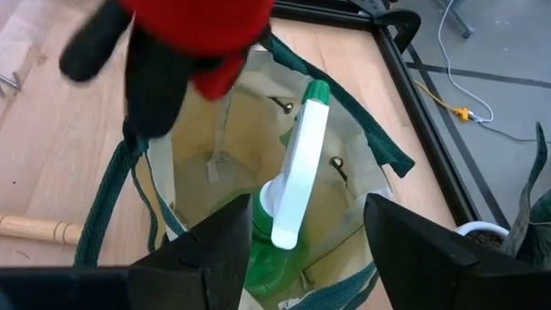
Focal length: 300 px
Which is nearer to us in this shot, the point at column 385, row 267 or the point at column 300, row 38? point at column 385, row 267
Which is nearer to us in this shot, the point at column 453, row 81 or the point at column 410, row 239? point at column 410, row 239
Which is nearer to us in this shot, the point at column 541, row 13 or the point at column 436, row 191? point at column 436, row 191
